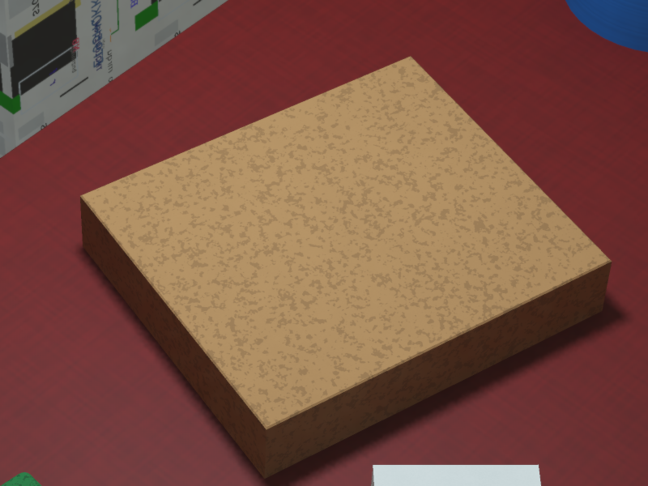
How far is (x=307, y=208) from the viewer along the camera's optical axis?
1123mm

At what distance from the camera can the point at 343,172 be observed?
3.744ft

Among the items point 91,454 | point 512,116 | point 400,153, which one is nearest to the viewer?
point 91,454

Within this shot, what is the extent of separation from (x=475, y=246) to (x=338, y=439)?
11.9 centimetres

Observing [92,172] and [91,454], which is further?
[92,172]

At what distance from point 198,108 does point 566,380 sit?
25.8cm

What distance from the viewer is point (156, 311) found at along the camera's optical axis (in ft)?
3.587

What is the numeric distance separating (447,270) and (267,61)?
8.23 inches

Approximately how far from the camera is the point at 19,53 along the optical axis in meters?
2.196

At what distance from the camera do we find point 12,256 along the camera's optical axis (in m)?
1.145

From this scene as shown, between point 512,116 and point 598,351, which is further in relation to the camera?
point 512,116

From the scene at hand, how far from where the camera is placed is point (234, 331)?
1067 millimetres

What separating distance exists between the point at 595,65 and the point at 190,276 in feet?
0.966

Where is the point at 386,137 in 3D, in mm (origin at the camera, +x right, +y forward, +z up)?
(32, 1159, 53)

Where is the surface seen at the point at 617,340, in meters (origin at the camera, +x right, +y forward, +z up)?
(0.144, 1.123, -0.048)

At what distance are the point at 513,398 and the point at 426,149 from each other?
14.1 centimetres

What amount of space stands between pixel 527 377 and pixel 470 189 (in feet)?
0.328

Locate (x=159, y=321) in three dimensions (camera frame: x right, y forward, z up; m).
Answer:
(-0.078, 1.095, -0.037)

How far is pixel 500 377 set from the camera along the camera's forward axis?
1105 mm

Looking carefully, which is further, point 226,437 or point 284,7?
point 284,7

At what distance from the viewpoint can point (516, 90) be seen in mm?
1243

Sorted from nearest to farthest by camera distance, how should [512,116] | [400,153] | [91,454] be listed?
[91,454] → [400,153] → [512,116]

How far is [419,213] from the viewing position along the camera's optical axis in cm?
112.4
